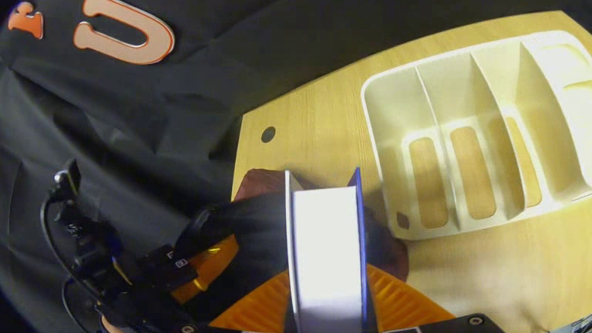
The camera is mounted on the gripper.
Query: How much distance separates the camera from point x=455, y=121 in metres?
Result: 0.362 metres
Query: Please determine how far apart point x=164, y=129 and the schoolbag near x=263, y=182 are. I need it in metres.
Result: 0.492 metres
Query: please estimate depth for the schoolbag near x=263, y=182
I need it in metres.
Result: 0.507 metres
